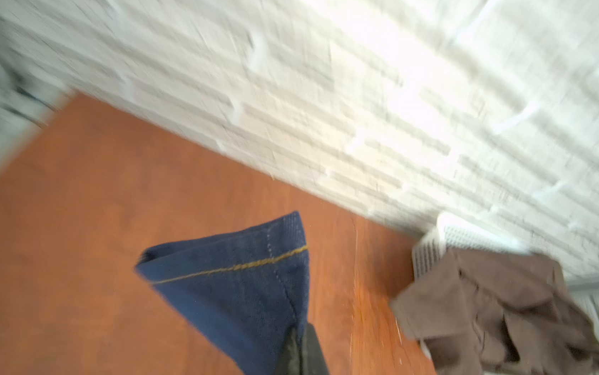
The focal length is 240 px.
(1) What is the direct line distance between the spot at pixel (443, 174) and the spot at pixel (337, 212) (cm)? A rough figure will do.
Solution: 19 centimeters
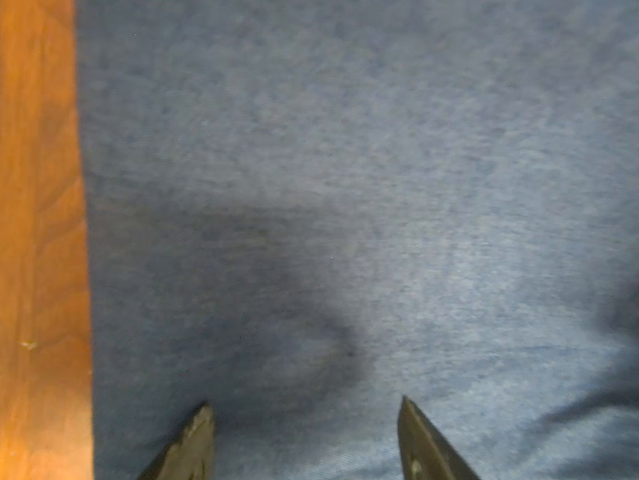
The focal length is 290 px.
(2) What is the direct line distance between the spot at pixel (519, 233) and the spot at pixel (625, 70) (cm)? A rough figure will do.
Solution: 6 centimeters
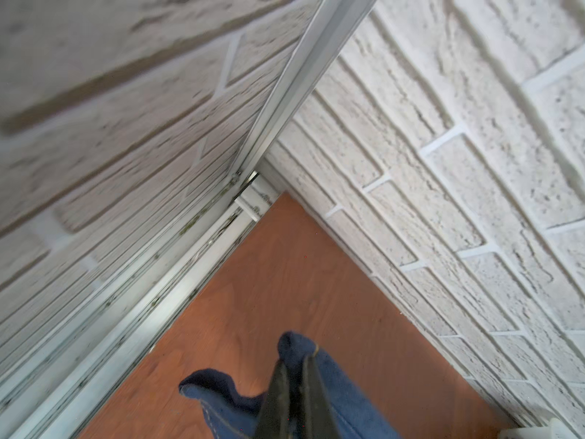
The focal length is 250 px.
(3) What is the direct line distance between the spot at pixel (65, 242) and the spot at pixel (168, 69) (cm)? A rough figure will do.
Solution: 11 centimeters
